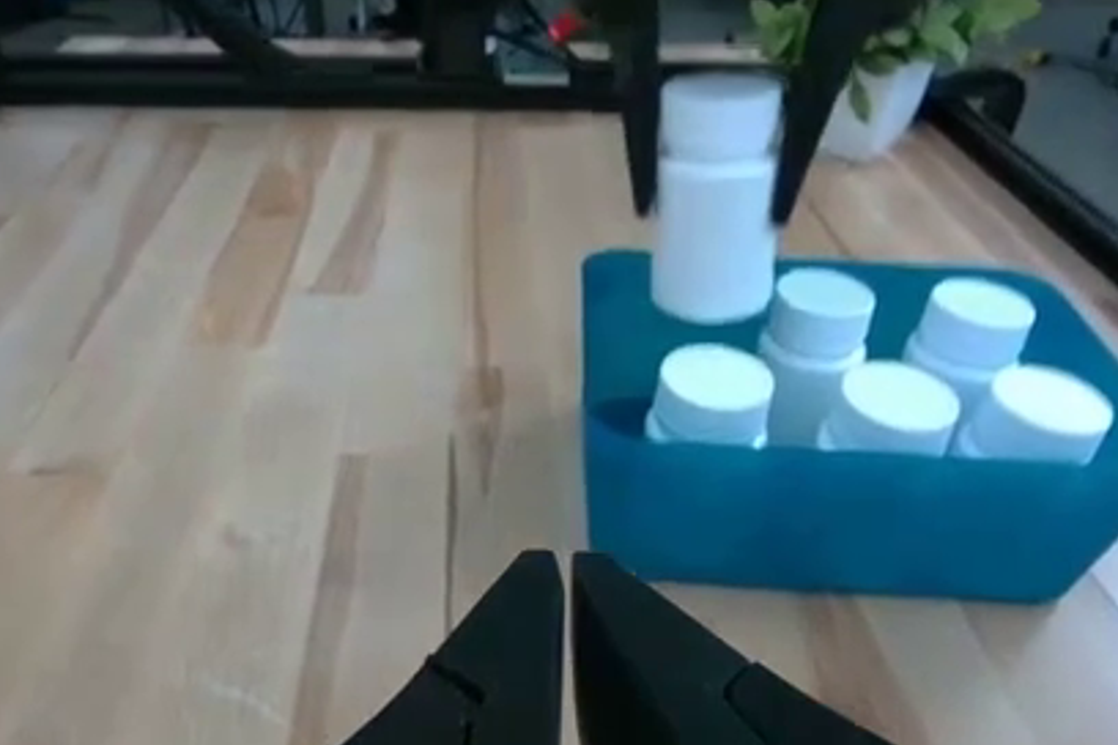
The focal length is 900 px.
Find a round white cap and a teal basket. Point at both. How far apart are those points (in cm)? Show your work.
Round white cap: pixel (713, 382), depth ≈ 28.4 cm
Teal basket: pixel (782, 519), depth ≈ 28.4 cm
Difference across the image ≈ 4.9 cm
Depth difference = 28.4 − 28.4 = 0.0 cm
Distance = √(difference across the image² + depth difference²) = √(4.9² + 0.0²) = 4.9 cm
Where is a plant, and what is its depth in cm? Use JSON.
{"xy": [971, 12], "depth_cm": 53.8}
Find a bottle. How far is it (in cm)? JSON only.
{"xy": [823, 302], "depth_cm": 32.6}
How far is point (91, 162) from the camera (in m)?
0.60
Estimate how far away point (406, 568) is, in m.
0.32
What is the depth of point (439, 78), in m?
0.68
